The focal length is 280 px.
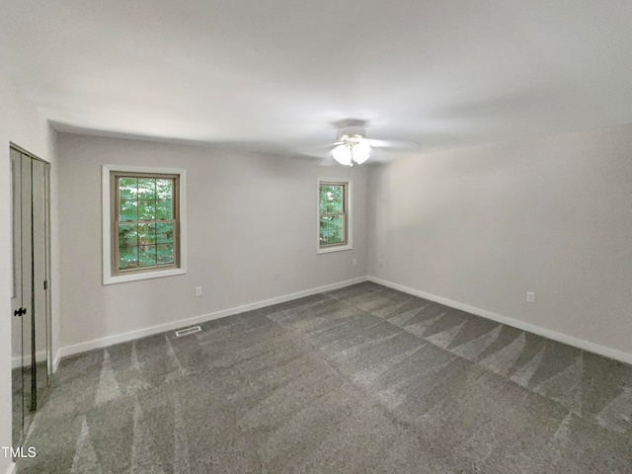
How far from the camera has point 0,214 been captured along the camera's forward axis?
1549mm

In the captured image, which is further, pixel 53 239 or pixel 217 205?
pixel 217 205

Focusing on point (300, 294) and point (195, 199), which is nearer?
point (195, 199)

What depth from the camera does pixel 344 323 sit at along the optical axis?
379 cm

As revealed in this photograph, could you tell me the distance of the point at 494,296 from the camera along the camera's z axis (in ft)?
12.6

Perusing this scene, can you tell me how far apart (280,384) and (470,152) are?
3.85 m

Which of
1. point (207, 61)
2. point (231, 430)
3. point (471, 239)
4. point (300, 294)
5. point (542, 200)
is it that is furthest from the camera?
point (300, 294)

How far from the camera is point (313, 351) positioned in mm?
3084

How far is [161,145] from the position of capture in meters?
3.43

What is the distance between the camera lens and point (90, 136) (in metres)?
3.03

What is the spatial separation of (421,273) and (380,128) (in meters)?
2.82

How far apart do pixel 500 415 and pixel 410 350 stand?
1032mm

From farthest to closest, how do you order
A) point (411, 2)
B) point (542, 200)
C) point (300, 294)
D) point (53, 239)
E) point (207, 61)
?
point (300, 294) → point (542, 200) → point (53, 239) → point (207, 61) → point (411, 2)

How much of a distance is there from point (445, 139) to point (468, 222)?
1.35 m

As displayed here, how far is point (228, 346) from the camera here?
10.5 ft

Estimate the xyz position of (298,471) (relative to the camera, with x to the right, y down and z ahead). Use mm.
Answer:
(-104, 1406, 1684)

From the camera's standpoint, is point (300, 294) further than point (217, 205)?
Yes

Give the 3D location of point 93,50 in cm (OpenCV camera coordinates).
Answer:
(-111, -93, 140)

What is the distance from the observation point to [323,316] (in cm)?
403

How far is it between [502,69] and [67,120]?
135 inches

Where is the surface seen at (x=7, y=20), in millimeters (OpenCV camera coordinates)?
(-1286, -903, 1171)

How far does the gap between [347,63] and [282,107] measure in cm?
80

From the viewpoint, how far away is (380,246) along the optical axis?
18.0 feet
